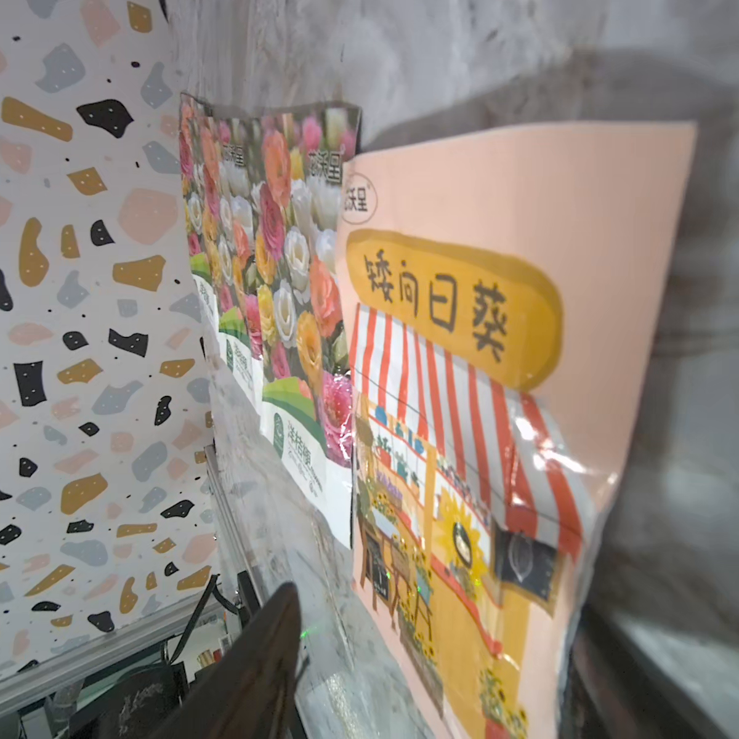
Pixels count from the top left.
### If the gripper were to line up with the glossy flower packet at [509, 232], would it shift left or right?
right

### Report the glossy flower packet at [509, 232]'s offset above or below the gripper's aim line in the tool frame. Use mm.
up by 73

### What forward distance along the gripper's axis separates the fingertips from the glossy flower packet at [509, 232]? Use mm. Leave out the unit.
27

